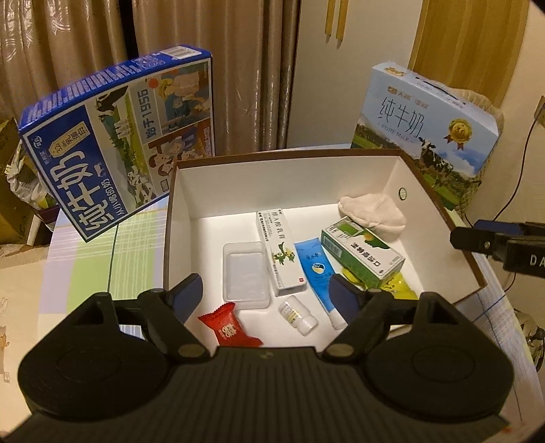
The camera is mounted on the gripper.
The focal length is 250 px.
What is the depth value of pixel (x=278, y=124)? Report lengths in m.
It's roughly 1.391 m from the lens.
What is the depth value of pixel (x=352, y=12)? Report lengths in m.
It's roughly 0.553 m from the lens.
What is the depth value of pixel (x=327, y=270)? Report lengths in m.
It's roughly 0.339 m from the lens.
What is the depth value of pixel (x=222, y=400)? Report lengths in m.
It's roughly 0.043 m from the lens.
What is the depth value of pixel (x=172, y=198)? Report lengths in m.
It's roughly 0.274 m from the lens.
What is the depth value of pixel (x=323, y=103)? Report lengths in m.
It's roughly 0.942 m from the lens.
